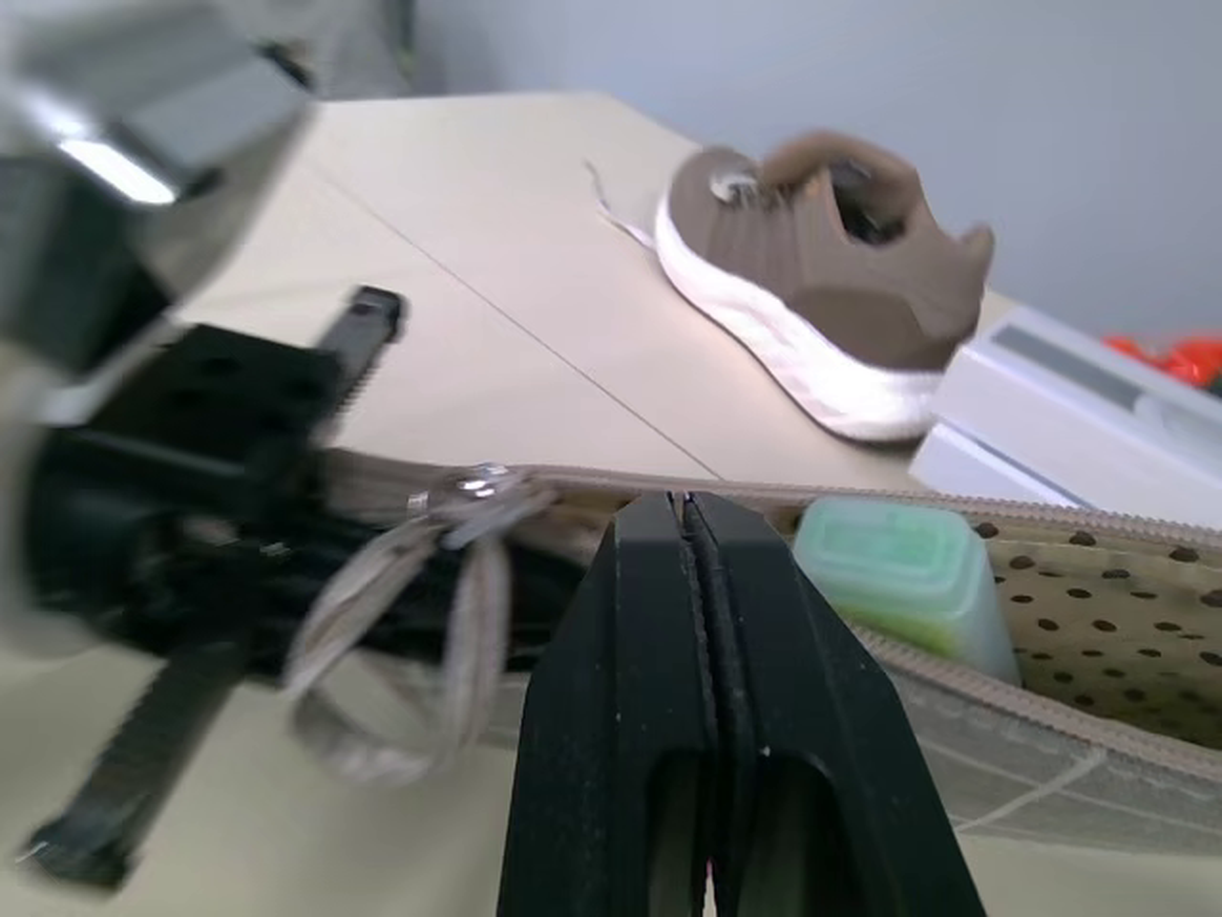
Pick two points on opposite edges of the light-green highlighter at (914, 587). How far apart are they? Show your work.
True size ≈ 2.0 cm
Opposite edges: (895, 639), (944, 511)
Size in pixels = sqrt((944 - 895)^2 + (639 - 511)^2) = 137 px
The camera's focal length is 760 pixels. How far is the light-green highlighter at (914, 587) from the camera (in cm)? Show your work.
Distance = focal length * true size / size in pixels = 760 * 2.0 / 137 = 11.1 cm
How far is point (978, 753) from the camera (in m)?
0.111
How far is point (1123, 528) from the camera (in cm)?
12.0
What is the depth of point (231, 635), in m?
0.123
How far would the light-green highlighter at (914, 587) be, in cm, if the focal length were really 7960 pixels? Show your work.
Distance = focal length * true size / size in pixels = 7960 * 2.0 / 137 = 116.2 cm
